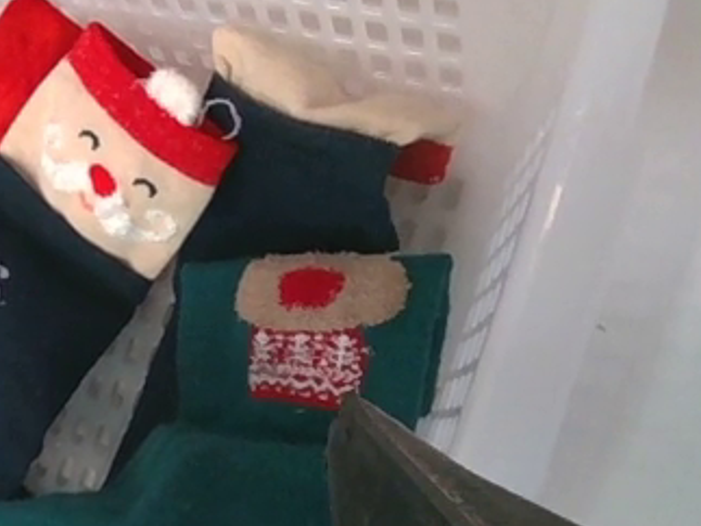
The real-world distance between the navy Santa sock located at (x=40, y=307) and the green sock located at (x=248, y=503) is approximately 9.7 centimetres.
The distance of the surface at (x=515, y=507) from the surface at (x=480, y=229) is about 19.8 centimetres.
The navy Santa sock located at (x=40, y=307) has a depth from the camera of 28.3 centimetres.
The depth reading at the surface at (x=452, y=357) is 25.3 centimetres.
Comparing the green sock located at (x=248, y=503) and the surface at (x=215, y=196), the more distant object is the surface at (x=215, y=196).
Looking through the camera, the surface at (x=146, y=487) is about 24.0 centimetres away.
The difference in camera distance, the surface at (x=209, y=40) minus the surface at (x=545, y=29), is 6.6 centimetres.
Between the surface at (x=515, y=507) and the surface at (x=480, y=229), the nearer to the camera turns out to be the surface at (x=515, y=507).
